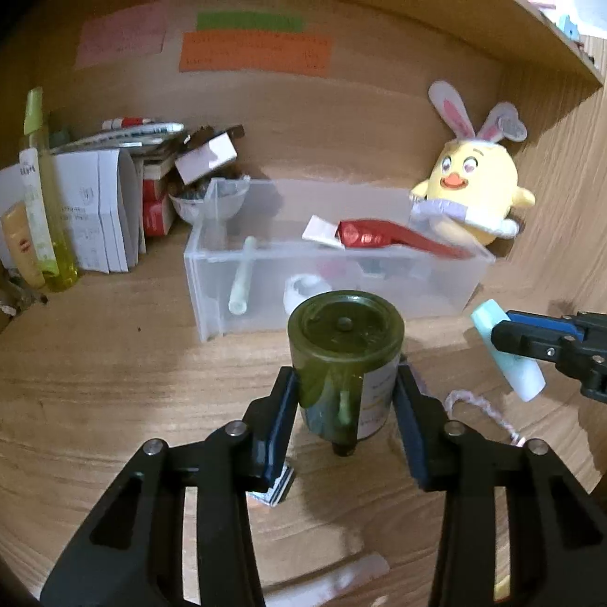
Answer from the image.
Rebuilding this photo as paper cutout layers, should the dark green bottle at [346, 336] be placed behind the red packet at [393, 236]?
[A] no [B] yes
-> A
A robot must reject the incorrect claim about distance to the camera. Which does it reject: the dark green bottle at [346, 336] is nearer or the yellow chick plush at [477, 187] is nearer?
[A] the yellow chick plush is nearer [B] the dark green bottle is nearer
-> A
If the yellow chick plush at [477, 187] were pushed a little toward the left edge of the frame, would it get farther from the centre?
[A] yes [B] no
-> B
If something is placed just right of the yellow chick plush at [477, 187] in the picture, is it on the side of the yellow chick plush at [477, 187] that faces the dark green bottle at [346, 336]?
[A] yes [B] no
-> B
Sweeping a ruler's edge top-to-bottom across the picture, which object does it meet first, the red packet at [393, 236] or the dark green bottle at [346, 336]?
[A] the dark green bottle [B] the red packet
-> B
